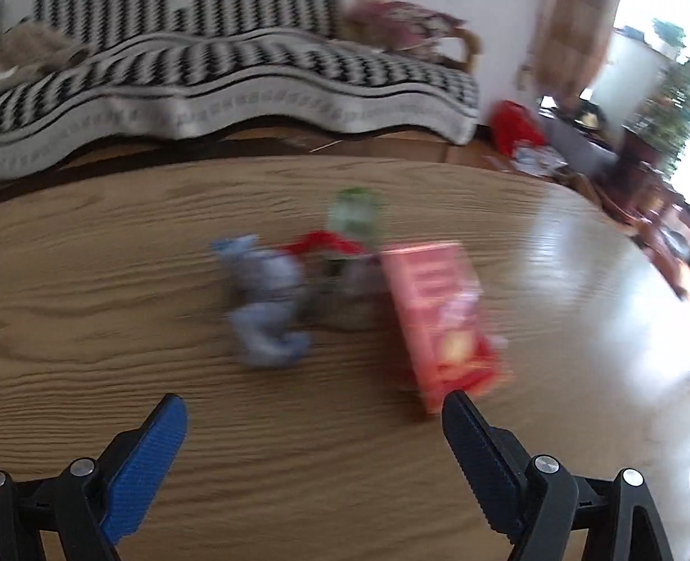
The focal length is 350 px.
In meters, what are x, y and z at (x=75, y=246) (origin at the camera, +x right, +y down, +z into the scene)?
(-0.215, -0.031, 0.216)

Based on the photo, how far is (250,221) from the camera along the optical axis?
269 mm

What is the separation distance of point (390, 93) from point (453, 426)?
914 millimetres

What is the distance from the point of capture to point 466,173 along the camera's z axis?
0.424 meters

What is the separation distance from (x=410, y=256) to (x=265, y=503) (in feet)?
0.460

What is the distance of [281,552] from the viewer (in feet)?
0.378

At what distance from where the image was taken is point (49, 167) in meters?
0.569

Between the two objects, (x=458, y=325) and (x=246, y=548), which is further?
(x=458, y=325)

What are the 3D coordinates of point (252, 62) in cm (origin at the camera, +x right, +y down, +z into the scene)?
(-20.2, -51.7, 67.8)

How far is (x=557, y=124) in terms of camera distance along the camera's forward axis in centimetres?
202.6

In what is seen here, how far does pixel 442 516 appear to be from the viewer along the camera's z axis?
13.8 centimetres

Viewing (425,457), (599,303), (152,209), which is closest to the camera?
(425,457)

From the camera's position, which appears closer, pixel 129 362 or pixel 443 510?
pixel 443 510

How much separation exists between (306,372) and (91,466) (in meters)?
0.133

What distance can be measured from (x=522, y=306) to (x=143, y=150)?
0.811m

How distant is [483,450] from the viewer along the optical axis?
8.0cm

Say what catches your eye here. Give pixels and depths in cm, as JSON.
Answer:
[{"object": "trash", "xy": [349, 297], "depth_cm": 21.1}, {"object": "table", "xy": [28, 329], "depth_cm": 15.7}]

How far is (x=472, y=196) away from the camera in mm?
378
